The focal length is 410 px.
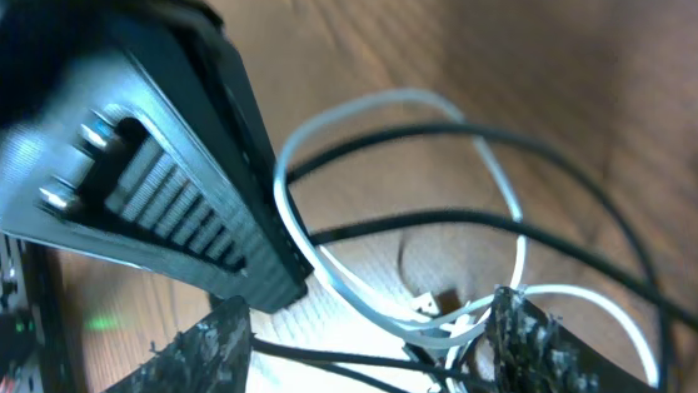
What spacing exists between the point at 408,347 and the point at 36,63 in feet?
0.71

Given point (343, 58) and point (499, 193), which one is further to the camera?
point (343, 58)

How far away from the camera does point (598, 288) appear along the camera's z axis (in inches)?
7.79

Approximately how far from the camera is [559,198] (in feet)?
0.71

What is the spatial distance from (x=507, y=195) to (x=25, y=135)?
21.5 cm

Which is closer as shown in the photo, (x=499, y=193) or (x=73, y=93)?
(x=73, y=93)

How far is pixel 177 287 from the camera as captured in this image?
0.35m

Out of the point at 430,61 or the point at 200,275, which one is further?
the point at 430,61

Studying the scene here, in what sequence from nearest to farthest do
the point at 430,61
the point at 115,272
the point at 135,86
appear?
1. the point at 135,86
2. the point at 430,61
3. the point at 115,272

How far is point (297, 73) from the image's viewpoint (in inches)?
13.43

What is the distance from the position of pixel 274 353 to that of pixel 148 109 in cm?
23.1

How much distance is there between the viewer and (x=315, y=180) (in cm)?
30.3

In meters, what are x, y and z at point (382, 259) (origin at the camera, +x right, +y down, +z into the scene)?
(0.021, 0.040, 0.261)

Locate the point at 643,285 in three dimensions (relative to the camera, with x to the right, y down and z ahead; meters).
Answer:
(0.140, 0.043, 0.189)

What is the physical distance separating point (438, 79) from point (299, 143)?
11.6 centimetres

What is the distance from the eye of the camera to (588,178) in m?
0.21

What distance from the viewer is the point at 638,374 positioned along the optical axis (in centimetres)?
18.3

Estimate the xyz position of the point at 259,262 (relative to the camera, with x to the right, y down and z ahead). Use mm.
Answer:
(-24, 17, 109)

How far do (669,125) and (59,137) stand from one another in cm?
25.3

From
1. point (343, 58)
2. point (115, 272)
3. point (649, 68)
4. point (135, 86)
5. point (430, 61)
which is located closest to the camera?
point (135, 86)

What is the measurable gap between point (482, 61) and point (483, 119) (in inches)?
1.60

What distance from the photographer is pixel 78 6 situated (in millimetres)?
82

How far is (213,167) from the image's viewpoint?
0.10 meters
